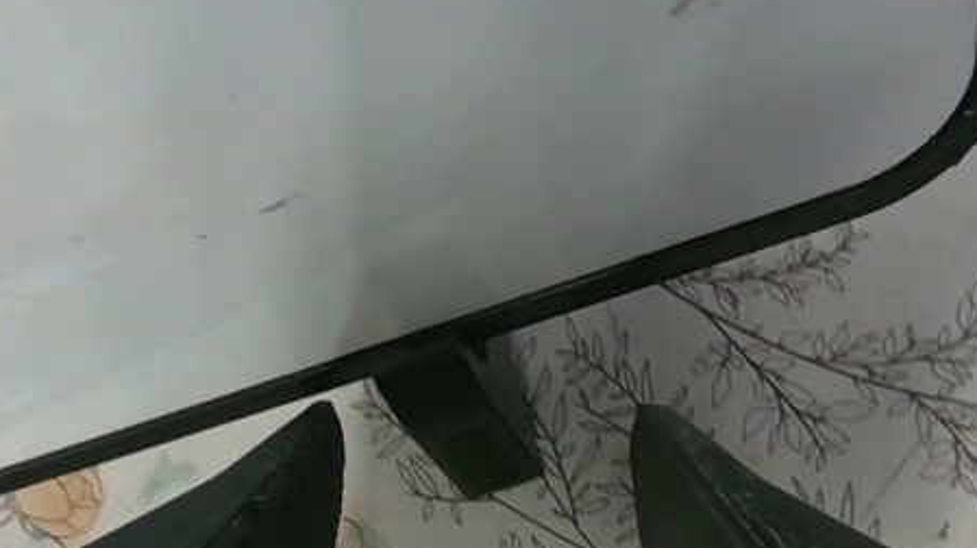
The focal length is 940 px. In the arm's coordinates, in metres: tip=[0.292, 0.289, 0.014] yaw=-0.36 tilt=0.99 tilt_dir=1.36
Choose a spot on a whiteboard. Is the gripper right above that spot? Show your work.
Whiteboard: at (109, 90)
Spot straight below the gripper: (489, 428)
Error right in the image ≈ -0.023 m
Error up in the image ≈ 0.035 m
Image right, in the arm's axes = (cos(yaw), sin(yaw)) = (cos(-0.36), sin(-0.36)) = (0.936, -0.352)
Image up, in the arm's axes = (-sin(yaw), cos(yaw)) = (0.352, 0.936)
Move = error right × image right + error up × image up = -0.023 × (0.936, -0.352) + 0.035 × (0.352, 0.936) = (-0.009, 0.041) m
Target = tip + move = (0.292, 0.289) + (-0.009, 0.041) = (0.283, 0.330) m
Distance to move = √((-0.009)² + 0.041²) = 0.042 m
Lined up (within 0.02 m)? 0.042 ≥ 0.02, so no
